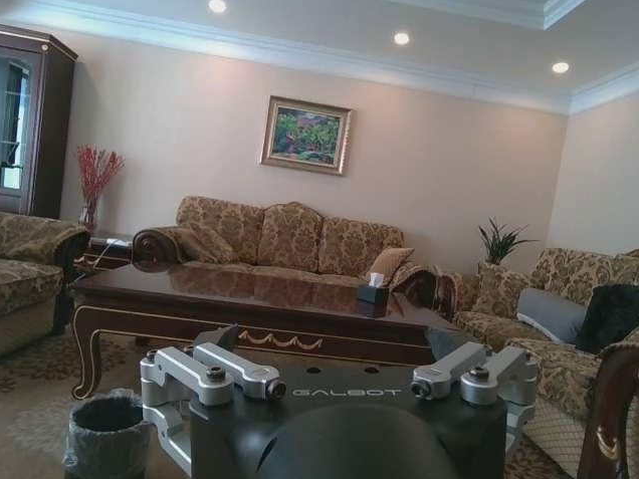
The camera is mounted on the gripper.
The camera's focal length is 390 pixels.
| closer to viewer the point at (x=69, y=261) vs the point at (x=277, y=53) | point at (x=69, y=261) |
| distance from camera to the point at (x=34, y=62) (m) | 3.10 |
| lens-to-point at (x=72, y=211) distance (m) | 3.59 |
